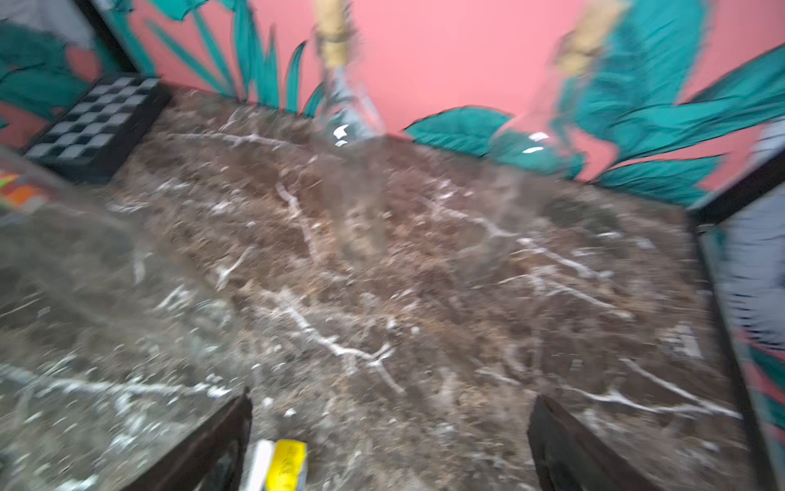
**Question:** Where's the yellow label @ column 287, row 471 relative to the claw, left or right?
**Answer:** Left

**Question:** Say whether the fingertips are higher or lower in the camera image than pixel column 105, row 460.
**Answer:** Higher

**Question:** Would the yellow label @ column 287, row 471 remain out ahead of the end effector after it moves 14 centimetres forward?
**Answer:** No

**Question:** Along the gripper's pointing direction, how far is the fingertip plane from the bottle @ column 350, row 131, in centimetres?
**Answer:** Roughly 17.1 centimetres

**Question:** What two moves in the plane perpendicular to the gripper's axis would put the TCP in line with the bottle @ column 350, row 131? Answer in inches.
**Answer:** Left 1.3 inches / up 2.8 inches

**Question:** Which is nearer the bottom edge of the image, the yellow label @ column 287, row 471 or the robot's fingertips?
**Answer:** The yellow label @ column 287, row 471

